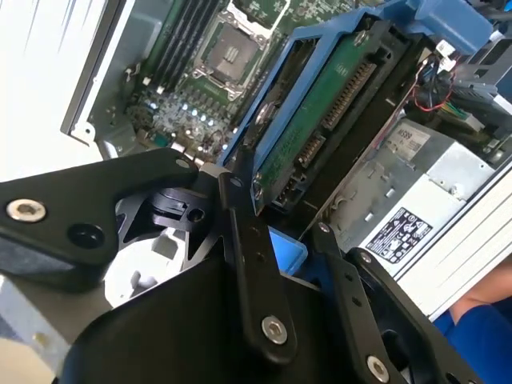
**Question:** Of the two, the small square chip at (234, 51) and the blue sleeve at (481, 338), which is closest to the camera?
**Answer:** small square chip

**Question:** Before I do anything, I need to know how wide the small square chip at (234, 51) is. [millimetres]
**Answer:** 50

